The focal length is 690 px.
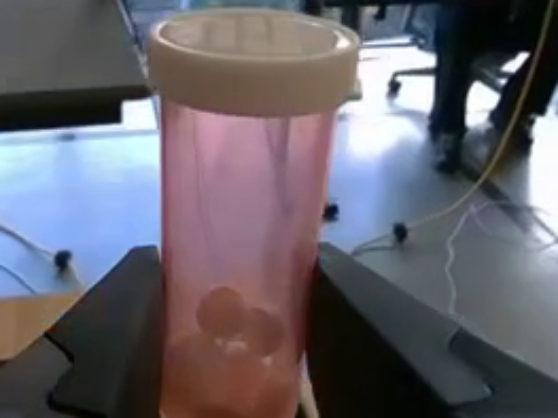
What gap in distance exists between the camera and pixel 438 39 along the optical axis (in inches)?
112.58

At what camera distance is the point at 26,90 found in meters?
0.81

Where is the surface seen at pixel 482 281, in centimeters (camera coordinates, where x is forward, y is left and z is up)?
(222.6, -60.1, -21.3)

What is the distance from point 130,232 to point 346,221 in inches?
29.17

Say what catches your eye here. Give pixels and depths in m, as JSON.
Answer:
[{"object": "pink bottle", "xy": [245, 230], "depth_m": 0.091}]

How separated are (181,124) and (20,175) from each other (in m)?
2.66

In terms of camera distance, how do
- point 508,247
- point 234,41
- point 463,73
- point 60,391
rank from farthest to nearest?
point 463,73, point 508,247, point 234,41, point 60,391

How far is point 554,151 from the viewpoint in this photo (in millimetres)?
3006

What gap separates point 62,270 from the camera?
2.09m

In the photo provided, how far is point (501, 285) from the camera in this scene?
2.21 m

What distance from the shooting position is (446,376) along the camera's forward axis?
70 millimetres

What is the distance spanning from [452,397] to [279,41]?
48 mm

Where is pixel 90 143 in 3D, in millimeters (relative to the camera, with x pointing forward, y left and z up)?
(2819, 794, 275)

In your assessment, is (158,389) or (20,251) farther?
(20,251)

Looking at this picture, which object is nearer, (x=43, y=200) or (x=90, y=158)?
(x=43, y=200)

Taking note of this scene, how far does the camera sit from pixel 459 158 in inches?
113.50

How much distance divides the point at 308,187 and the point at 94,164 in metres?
2.68

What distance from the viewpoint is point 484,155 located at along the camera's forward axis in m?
2.94
